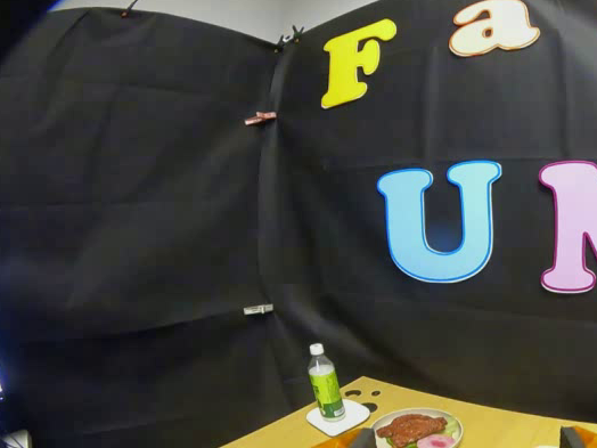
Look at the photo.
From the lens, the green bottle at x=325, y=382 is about 76.7 cm away.
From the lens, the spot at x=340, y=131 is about 113.0 cm away.
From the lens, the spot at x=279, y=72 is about 140.9 cm away.
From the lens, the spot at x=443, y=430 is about 61.0 cm away.
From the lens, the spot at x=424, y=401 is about 79.6 cm away.
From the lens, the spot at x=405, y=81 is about 95.4 cm away.
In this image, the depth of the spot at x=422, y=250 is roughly 89.3 cm.
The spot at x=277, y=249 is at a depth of 128.4 cm.
